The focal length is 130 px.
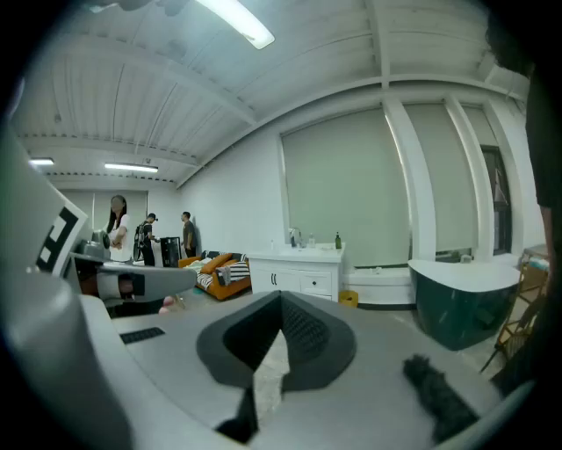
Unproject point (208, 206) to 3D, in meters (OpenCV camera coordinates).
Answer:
(-1.705, -0.436, 2.818)

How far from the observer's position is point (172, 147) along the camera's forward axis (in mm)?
2095

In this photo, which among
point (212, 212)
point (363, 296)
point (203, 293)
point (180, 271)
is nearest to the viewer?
point (180, 271)

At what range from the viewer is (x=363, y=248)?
1.485m

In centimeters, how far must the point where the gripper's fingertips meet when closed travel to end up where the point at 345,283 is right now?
162.9

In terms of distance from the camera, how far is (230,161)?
240.6cm

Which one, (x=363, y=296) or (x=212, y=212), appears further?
(x=212, y=212)

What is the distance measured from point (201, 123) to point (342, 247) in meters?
2.901

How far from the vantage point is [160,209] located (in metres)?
3.257

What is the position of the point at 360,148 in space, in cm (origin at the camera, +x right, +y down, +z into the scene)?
(101.5, -100.8, 142.5)

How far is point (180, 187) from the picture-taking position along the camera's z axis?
151.37 inches

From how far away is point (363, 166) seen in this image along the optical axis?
4.681ft

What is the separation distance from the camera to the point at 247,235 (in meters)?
2.165

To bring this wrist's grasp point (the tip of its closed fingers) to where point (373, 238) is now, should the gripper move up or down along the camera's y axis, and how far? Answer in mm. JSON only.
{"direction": "down", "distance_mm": 104}

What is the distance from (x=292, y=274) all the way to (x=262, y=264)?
0.367 meters

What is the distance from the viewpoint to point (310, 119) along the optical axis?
5.496ft

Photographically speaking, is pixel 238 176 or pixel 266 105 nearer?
pixel 266 105

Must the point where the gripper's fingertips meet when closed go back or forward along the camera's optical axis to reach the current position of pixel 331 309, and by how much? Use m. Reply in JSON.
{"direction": "back", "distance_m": 0.034}

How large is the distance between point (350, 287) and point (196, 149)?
12.545ft

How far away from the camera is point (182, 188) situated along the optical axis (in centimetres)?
375.4

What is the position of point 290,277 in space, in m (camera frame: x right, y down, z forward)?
(0.078, 0.502, 1.238)

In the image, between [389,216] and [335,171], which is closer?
[389,216]

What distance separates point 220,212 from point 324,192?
2.021m

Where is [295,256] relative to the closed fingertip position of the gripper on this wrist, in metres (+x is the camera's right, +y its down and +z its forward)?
(0.126, 0.220, 1.056)

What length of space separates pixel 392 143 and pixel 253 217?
7.333ft

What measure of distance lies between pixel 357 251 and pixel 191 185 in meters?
4.287

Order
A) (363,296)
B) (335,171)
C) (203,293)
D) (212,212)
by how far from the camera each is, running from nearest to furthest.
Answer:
(363,296) < (335,171) < (203,293) < (212,212)
